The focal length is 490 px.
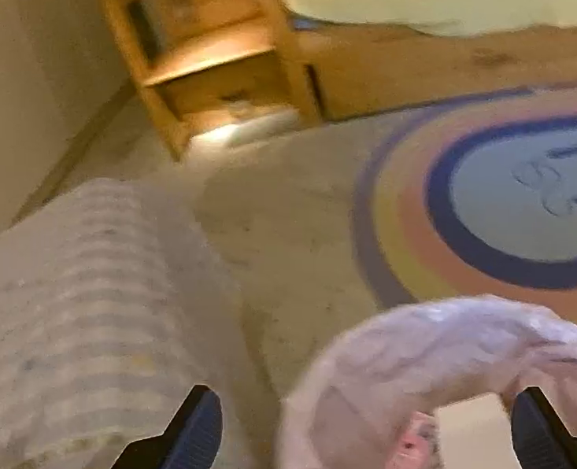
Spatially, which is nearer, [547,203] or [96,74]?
[547,203]

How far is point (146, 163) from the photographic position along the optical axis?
5.291 ft

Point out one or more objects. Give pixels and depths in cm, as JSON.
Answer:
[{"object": "checked mattress", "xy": [99, 272], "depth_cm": 38.6}, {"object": "pink packet", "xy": [410, 445], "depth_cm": 45.6}, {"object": "white box", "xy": [469, 437], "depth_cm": 42.6}, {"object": "pale plastic bag", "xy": [406, 343], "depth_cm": 43.8}]

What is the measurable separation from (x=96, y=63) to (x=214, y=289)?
1942 millimetres

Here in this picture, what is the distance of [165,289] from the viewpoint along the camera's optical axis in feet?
1.366

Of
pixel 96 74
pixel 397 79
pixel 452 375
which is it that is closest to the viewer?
pixel 452 375

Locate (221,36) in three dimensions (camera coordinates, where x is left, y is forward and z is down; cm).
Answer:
(23.0, 146.5, -63.4)

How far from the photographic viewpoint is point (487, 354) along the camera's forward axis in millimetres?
434

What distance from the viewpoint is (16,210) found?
60.94 inches

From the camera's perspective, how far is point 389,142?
1191 millimetres

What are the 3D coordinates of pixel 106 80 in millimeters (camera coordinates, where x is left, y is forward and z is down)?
(907, 2183, -753)

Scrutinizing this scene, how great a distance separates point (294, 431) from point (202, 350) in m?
0.105

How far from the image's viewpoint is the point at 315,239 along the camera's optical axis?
993 millimetres

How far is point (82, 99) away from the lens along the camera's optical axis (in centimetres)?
199.1

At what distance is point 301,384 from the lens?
40.4cm

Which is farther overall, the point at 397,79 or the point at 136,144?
the point at 136,144

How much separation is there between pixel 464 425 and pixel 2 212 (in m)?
1.599

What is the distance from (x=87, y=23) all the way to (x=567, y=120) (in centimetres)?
207.4
